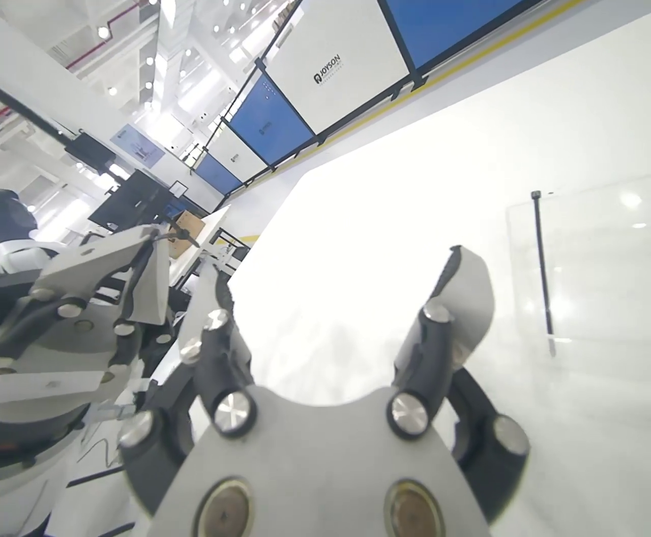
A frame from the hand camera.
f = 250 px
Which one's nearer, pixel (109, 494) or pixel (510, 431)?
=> Pixel (510, 431) sits closer.
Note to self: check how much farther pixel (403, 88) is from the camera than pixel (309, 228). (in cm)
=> I'd say 166.3 centimeters.
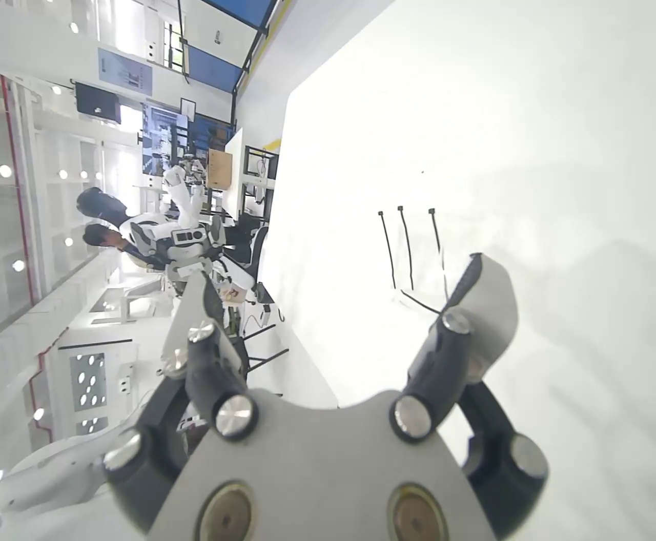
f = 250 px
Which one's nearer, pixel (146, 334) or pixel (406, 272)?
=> Pixel (406, 272) sits closer.
